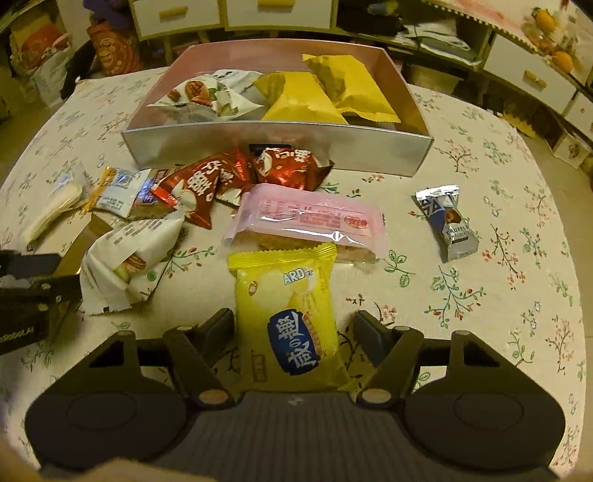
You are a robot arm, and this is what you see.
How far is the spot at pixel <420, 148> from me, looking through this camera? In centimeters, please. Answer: around 19.0 cm
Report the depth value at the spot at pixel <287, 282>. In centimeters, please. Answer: around 14.8 cm
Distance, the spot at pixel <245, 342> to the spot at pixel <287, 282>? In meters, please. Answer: around 0.040 m
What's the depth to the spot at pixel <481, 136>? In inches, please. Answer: around 10.4 in
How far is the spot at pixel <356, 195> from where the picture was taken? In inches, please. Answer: around 8.2 in
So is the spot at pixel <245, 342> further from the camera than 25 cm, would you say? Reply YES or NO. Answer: NO
